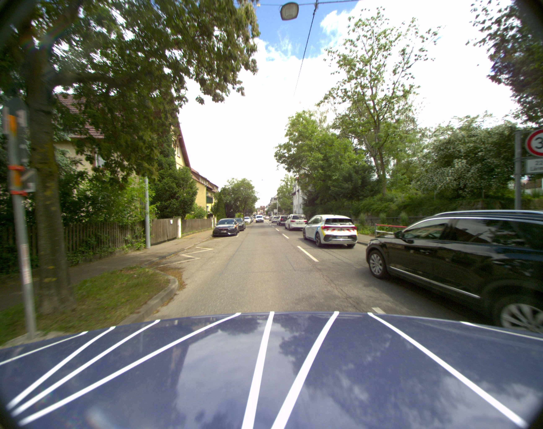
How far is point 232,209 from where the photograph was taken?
1537 inches

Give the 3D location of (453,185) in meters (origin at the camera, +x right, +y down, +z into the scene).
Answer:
(8.81, -1.50, 9.28)

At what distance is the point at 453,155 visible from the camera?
10649mm

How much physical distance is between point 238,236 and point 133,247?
25.7 feet

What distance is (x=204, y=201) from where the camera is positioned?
101ft

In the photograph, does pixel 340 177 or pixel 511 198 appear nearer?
pixel 511 198

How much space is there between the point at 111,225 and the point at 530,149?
40.7ft

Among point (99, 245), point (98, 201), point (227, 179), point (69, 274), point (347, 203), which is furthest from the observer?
point (227, 179)

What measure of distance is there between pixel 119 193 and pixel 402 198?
18215 mm

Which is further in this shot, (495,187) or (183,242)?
(183,242)

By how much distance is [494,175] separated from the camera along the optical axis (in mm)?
9063

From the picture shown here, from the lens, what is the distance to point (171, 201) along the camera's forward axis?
1423 cm

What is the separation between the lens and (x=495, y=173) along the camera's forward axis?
9066 mm

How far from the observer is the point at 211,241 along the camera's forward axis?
13133 mm

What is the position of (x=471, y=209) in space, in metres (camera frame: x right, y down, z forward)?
(9.79, -0.34, 9.38)

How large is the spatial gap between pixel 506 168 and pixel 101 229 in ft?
57.6

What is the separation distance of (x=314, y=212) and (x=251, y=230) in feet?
49.8

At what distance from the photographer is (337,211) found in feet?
77.0

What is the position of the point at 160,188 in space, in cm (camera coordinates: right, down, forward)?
(-746, -190, 1275)

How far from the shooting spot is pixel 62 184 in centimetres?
613

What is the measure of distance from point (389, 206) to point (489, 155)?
6.57 metres

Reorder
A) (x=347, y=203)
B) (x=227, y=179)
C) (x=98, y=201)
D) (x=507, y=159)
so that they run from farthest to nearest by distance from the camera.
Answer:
(x=227, y=179), (x=347, y=203), (x=507, y=159), (x=98, y=201)

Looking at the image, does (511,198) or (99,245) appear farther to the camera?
(511,198)
